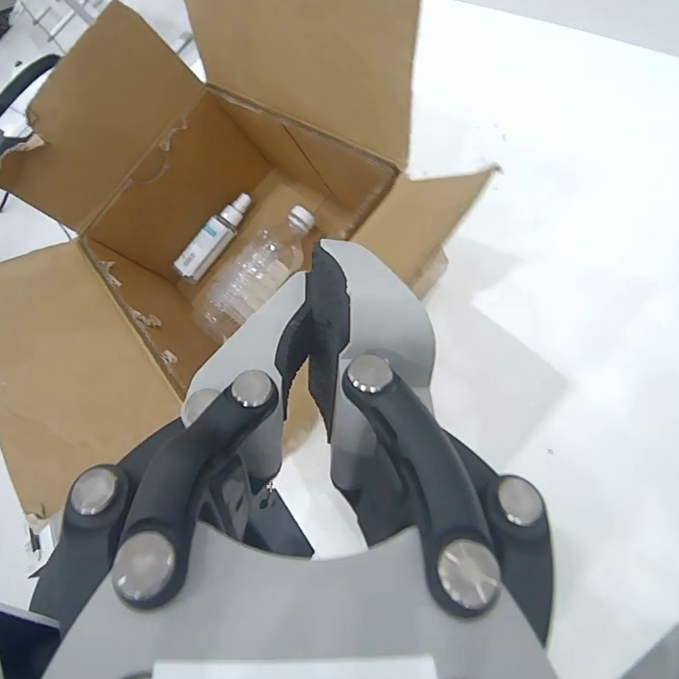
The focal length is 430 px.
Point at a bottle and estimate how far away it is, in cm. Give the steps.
Position in the image: (211, 241)
Edge pixels: (182, 276), (248, 195)
Span in the image = sqrt((248 - 182)**2 + (276 - 195)**2) = 104 px
Actual span ~ 13.7 cm
Depth = focal length * actual span / span in the image = 430 * 13.7 / 104 = 56.6 cm
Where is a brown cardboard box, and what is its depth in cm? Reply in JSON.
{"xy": [92, 345], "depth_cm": 36.6}
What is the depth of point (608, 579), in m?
0.288
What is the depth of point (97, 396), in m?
0.327
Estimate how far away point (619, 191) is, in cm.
38.5
